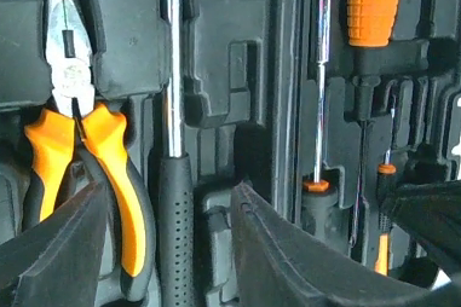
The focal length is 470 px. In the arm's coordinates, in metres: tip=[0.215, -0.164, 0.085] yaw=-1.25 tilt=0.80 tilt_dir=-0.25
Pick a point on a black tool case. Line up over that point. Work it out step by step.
Black tool case: pixel (249, 67)
Spot straight below the gripper: (109, 155)
Offset right in the image ≈ 0.071 m
Offset up in the image ≈ 0.032 m
Image right, in the arm's axes = (cos(yaw), sin(yaw)) = (cos(-1.25), sin(-1.25)) = (0.315, -0.949)
Image up, in the arm's axes = (-sin(yaw), cos(yaw)) = (0.949, 0.315)
Move = offset right × image right + offset up × image up = 0.071 × (0.315, -0.949) + 0.032 × (0.949, 0.315) = (0.053, -0.057) m
New position = tip + move = (0.215, -0.164) + (0.053, -0.057) = (0.268, -0.221) m
Distance to move = √(0.053² + (-0.057)²) = 0.078 m
Already lined up (within 0.02 m)? 0.078 ≥ 0.02, so no
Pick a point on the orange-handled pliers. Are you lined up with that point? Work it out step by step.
Orange-handled pliers: pixel (50, 135)
Spot straight below the gripper: (109, 155)
Offset right in the image ≈ -0.023 m
Offset up in the image ≈ 0.010 m
Image right, in the arm's axes = (cos(yaw), sin(yaw)) = (cos(-1.25), sin(-1.25)) = (0.315, -0.949)
Image up, in the arm's axes = (-sin(yaw), cos(yaw)) = (0.949, 0.315)
Move = offset right × image right + offset up × image up = -0.023 × (0.315, -0.949) + 0.010 × (0.949, 0.315) = (0.002, 0.025) m
New position = tip + move = (0.215, -0.164) + (0.002, 0.025) = (0.217, -0.139) m
Distance to move = √(0.002² + 0.025²) = 0.025 m
Lined up (within 0.02 m)? 0.025 ≥ 0.02, so no
